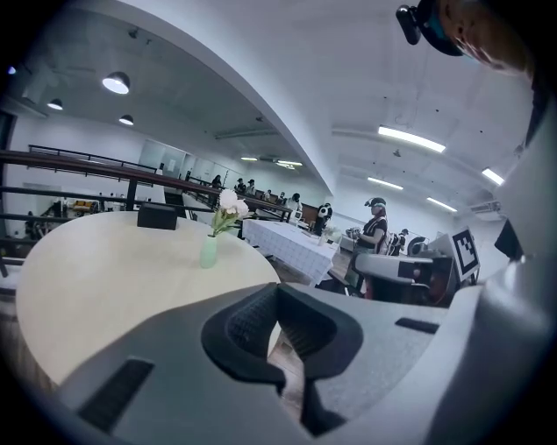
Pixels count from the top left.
1. Is the separation between the spot at pixel (340, 176) and the camera under 350 cm?
(A) Yes
(B) No
(B) No
2. Is the separation between the spot at pixel (300, 149) and the camera under 100 cm?
(A) No
(B) Yes
(A) No
3. Is the separation between the spot at pixel (217, 284) and the camera under 20 cm?
(A) No
(B) Yes
(A) No
4. Is the separation between the spot at pixel (314, 107) and the camera under 500 cm?
(A) No
(B) Yes
(B) Yes
5. Is the separation between the spot at pixel (172, 180) and the camera under 40 cm?
(A) Yes
(B) No
(B) No
